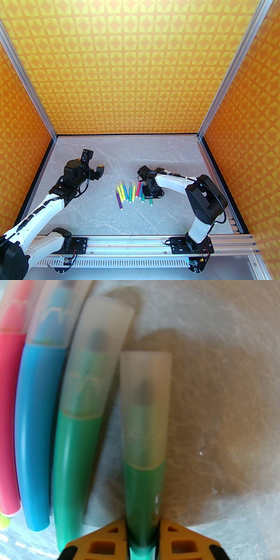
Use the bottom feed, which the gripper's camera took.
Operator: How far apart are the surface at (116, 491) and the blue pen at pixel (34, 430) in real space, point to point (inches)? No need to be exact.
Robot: 2 inches.
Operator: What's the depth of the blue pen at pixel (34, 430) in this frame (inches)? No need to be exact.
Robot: 2 inches.
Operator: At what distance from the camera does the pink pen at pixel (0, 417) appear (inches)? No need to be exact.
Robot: 2 inches.
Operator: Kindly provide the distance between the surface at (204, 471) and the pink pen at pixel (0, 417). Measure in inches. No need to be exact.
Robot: 3 inches.
